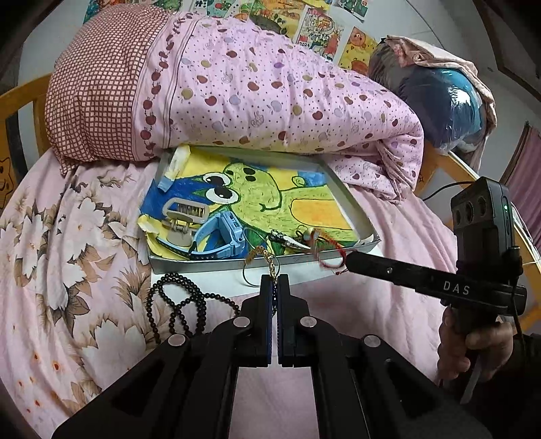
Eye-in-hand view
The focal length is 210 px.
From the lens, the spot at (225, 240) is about 0.26 m away.
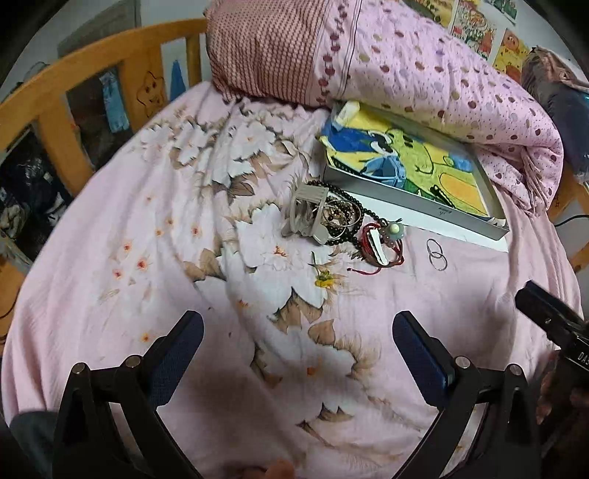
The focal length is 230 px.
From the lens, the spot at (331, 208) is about 0.27 m away.
